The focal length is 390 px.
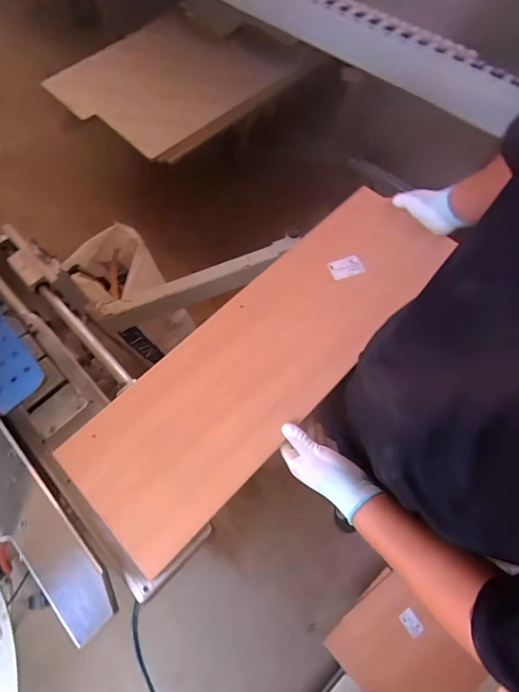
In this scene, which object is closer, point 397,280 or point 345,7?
point 397,280

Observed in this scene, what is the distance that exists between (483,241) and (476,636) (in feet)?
1.196

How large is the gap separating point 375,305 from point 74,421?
0.548 m

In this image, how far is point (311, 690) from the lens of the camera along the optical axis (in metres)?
1.171

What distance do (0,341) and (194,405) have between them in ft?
1.048

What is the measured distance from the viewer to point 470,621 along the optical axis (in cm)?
37.1

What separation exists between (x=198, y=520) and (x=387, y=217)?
64.1 centimetres

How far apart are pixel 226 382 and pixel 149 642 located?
3.390 ft

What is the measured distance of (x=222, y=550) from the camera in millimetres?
1329

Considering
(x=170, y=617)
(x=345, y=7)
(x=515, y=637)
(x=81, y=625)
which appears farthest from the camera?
(x=170, y=617)

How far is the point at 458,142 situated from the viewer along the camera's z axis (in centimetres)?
150.6

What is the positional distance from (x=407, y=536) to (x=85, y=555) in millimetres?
424

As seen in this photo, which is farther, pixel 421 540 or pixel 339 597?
pixel 339 597

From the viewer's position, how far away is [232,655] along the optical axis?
119.2cm

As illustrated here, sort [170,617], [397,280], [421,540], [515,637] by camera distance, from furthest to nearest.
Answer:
1. [170,617]
2. [397,280]
3. [421,540]
4. [515,637]

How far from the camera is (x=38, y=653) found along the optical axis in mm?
1147

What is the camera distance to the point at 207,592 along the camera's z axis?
4.138ft

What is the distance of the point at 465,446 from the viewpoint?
353 millimetres

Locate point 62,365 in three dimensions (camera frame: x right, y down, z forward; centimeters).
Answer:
(-33.9, 3.4, 66.4)

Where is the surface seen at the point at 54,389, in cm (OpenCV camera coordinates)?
(-34.1, 7.2, 64.3)

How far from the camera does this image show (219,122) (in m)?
1.847

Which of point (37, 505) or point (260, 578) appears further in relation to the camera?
point (260, 578)

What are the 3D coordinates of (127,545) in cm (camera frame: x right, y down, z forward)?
(-17.8, 27.0, 52.3)
